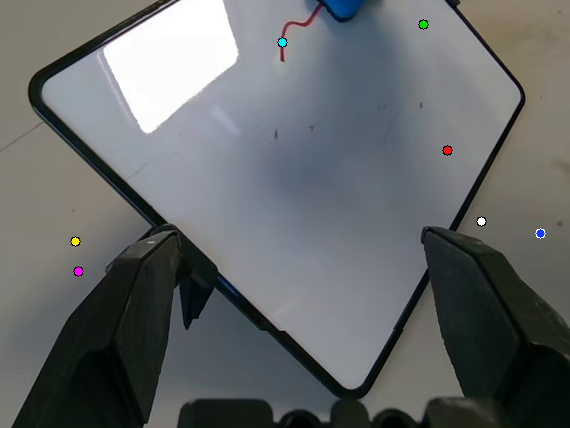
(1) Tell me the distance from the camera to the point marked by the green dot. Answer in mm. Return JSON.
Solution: {"answer_mm": 180}
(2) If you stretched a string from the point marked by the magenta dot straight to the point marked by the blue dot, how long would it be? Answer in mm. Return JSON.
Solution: {"answer_mm": 227}
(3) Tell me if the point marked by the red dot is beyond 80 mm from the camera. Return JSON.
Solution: {"answer": true}
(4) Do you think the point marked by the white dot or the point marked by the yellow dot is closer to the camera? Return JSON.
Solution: {"answer": "point marked by the white dot"}
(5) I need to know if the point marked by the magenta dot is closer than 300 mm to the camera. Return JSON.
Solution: {"answer": true}
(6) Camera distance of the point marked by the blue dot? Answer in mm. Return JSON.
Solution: {"answer_mm": 164}
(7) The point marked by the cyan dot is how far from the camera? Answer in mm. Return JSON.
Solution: {"answer_mm": 143}
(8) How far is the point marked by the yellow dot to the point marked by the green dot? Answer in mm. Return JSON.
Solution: {"answer_mm": 215}
